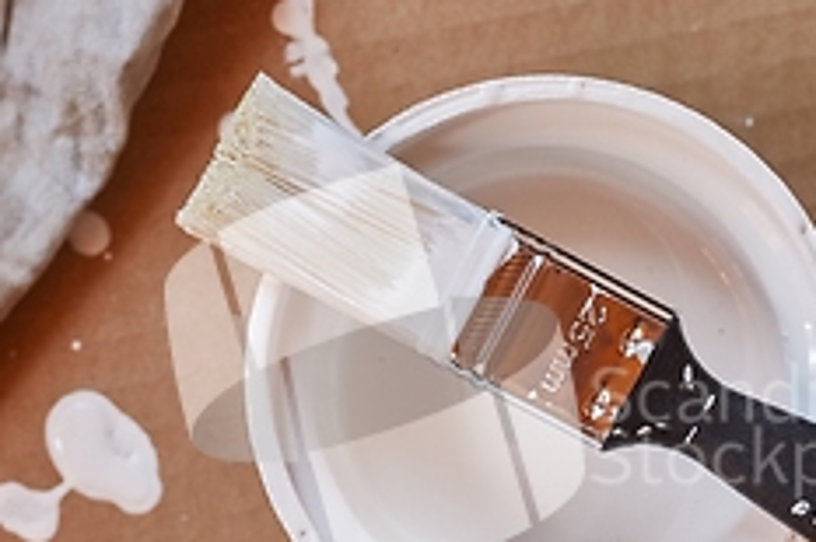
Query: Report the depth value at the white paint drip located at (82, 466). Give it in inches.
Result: 20.0 inches.
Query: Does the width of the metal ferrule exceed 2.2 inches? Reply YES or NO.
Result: NO.
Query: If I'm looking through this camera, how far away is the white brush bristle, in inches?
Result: 17.1 inches.
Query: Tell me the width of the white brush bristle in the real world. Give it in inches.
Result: 1.1 inches.
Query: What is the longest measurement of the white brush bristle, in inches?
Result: 2.0 inches.
